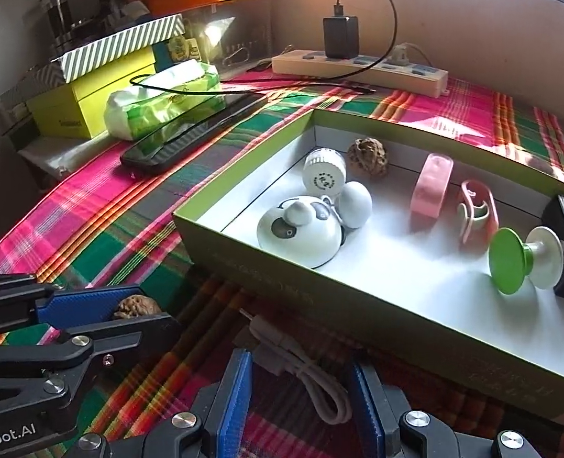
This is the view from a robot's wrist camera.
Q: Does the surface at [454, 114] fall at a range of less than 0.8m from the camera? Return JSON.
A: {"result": true}
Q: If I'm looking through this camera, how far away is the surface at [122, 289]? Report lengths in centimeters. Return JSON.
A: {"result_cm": 14.8}
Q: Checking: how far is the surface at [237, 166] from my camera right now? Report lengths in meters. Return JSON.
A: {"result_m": 0.186}
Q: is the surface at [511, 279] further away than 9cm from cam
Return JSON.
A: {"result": true}
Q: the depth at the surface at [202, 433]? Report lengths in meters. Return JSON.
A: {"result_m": 0.069}
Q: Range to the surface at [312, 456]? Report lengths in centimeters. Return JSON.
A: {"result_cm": 9.8}
